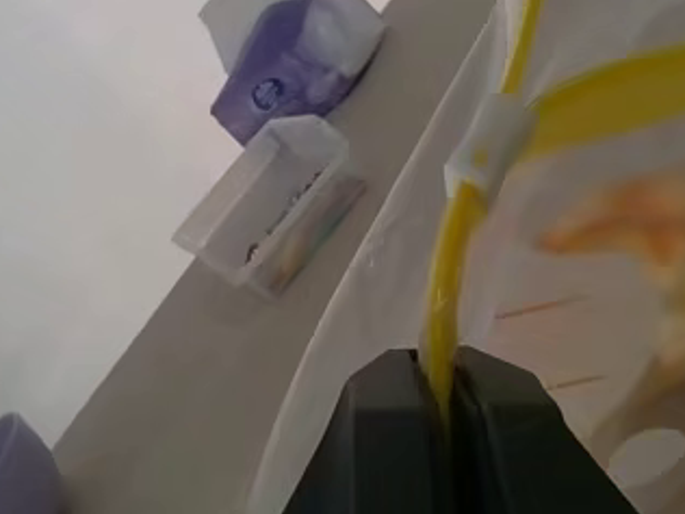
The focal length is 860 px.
[request] Measure how far pixel (x=530, y=484) and the yellow strip at pixel (x=449, y=263) are from each other. Use centimetres. No need to be exact. Say it as you would aloud.
[reply] Three centimetres
[request] What's the depth of the yellow strip at pixel (x=449, y=263) in this frame (centimetres)? No need to be exact. Say it as you would aloud.
[reply] Nine centimetres
[request] How far apart, point to point, are pixel (x=306, y=61) and pixel (x=543, y=415) (centimetres)? No need to be exact. Say it as you would aloud.
[reply] Sixty-eight centimetres
[request] Hey, which is nearer the camera, pixel (x=306, y=61) or pixel (x=402, y=486)?
[reply] Pixel (x=402, y=486)
[request] Give me the range from the camera to pixel (x=543, y=415). Use centimetres. No need to be exact. Say it as you would aloud.
[reply] Eight centimetres
[request] Distance of pixel (x=495, y=484) from camera < 3 centimetres? (Y/N)
[reply] N
